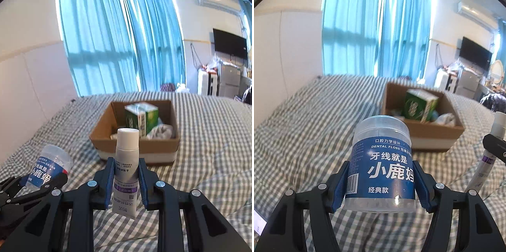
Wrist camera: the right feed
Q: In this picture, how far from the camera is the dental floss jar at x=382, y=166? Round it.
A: ~8 centimetres
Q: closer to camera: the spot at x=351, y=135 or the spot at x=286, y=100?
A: the spot at x=351, y=135
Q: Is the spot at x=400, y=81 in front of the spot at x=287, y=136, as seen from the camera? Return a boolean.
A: false
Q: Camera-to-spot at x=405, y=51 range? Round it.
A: ~192 centimetres
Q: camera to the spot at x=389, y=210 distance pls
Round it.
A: ~6 centimetres
